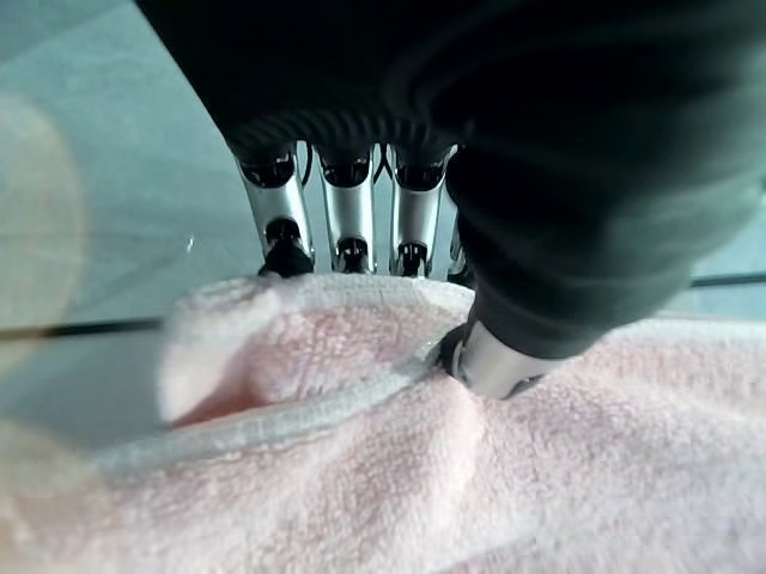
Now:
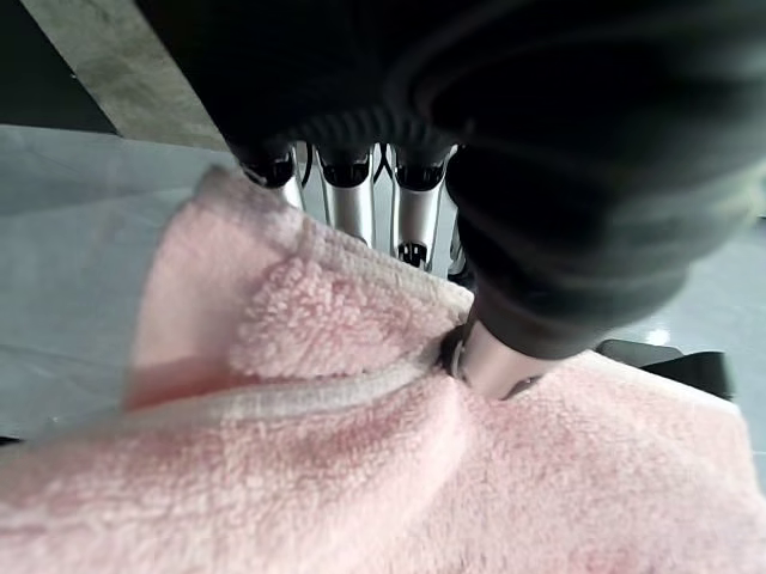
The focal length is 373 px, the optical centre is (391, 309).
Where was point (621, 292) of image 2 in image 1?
on the gripper
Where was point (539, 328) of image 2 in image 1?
on the gripper
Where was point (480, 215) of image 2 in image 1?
on the gripper
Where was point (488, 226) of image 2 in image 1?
on the gripper
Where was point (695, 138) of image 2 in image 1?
on the gripper
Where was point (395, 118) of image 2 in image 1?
on the gripper
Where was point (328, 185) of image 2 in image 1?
on the gripper
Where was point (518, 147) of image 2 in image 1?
on the gripper
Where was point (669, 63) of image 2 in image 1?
on the gripper
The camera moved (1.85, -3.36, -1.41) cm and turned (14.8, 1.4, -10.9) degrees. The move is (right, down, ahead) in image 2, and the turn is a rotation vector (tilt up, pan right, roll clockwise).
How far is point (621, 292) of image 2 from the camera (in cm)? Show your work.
Same point in image 1: it moves with the camera, so can't triangulate
Depth by eye ≈ 6.2 cm
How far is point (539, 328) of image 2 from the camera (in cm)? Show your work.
Same point in image 1: it moves with the camera, so can't triangulate
Depth by eye ≈ 7.6 cm
